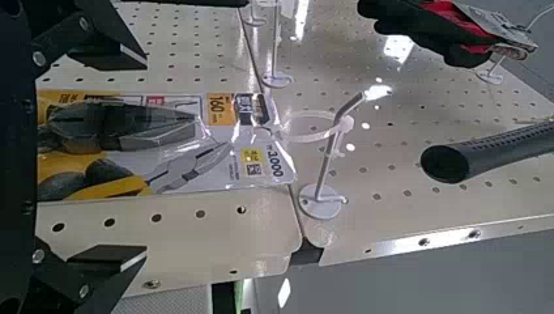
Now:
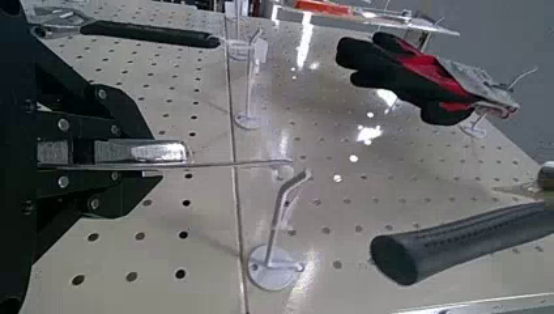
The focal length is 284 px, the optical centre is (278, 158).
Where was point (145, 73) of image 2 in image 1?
[169, 43]
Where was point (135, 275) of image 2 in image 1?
[203, 213]
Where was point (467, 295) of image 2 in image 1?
[495, 216]
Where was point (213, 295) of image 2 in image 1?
[273, 225]
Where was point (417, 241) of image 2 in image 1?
[465, 146]
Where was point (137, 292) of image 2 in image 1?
[209, 225]
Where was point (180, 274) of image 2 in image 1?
[241, 210]
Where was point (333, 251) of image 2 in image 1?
[372, 186]
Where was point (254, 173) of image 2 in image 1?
[288, 128]
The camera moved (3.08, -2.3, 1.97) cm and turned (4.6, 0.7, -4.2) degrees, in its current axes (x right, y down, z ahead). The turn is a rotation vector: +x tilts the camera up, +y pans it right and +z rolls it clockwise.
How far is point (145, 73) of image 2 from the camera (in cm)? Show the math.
In image 1: (169, 43)
Lens distortion: small
Corrected for the turn = (169, 43) rotated by (-4.6, -0.7, 4.2) degrees = (176, 61)
Shift in x = 176 - 145 = 31 px
Pixels from centre = 176 - 278 = -102 px
Depth = (focal length · move right - pixels from centre · move ahead) / shift = (284 · 3.08 - (-102) · 1.97) / 31 = (874.72 - (-200.94)) / 31 = 1075.66 / 31 = 34.7 cm
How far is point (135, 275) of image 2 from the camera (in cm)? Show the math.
In image 1: (203, 213)
Lens distortion: small
Corrected for the turn = (203, 213) rotated by (-4.6, -0.7, 4.2) degrees = (193, 231)
Shift in x = 193 - 135 = 58 px
Pixels from centre = 193 - 278 = -85 px
Depth = (focal length · move right - pixels from centre · move ahead) / shift = (284 · 3.08 - (-85) · 1.97) / 58 = (874.72 - (-167.45)) / 58 = 1042.17 / 58 = 18.0 cm
